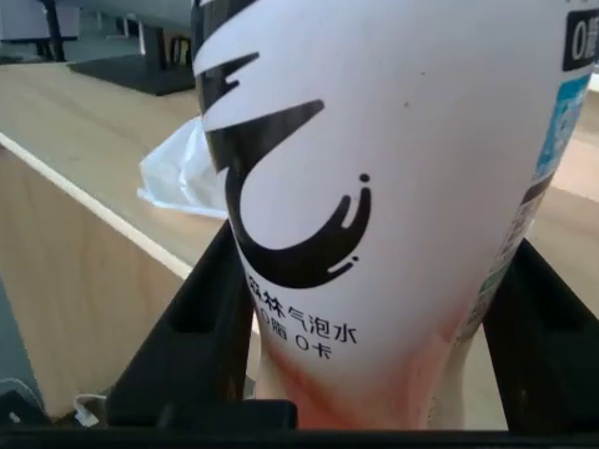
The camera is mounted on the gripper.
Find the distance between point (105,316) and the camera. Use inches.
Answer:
Approx. 49.2 inches.
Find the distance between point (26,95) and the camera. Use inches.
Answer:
Approx. 27.3 inches.
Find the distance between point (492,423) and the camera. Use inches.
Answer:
Approx. 9.3 inches.
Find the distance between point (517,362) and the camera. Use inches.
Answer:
Approx. 3.2 inches.
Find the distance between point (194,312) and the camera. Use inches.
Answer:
Approx. 3.5 inches.
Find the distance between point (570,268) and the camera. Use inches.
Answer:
Approx. 15.5 inches.
